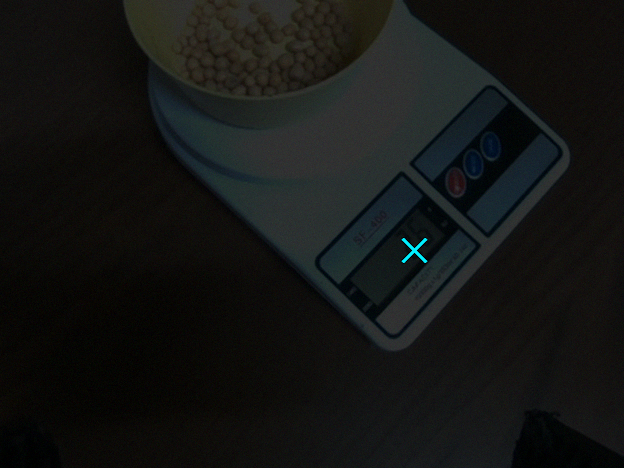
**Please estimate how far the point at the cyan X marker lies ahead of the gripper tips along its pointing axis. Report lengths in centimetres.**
15.5 centimeters

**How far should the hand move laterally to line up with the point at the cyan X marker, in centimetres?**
right 6.4 centimeters

